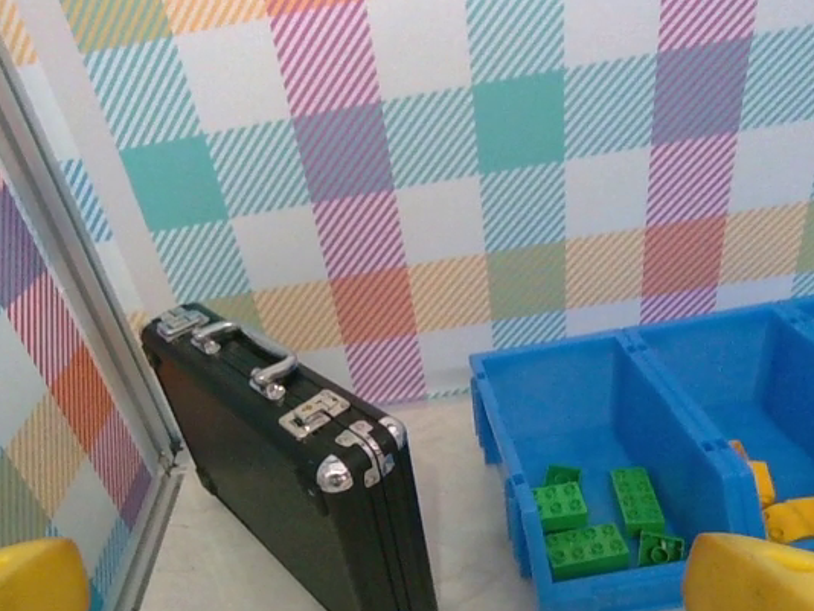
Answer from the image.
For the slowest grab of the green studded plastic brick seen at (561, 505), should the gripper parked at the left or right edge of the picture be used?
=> left
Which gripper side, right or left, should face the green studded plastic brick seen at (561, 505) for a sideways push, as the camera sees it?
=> right
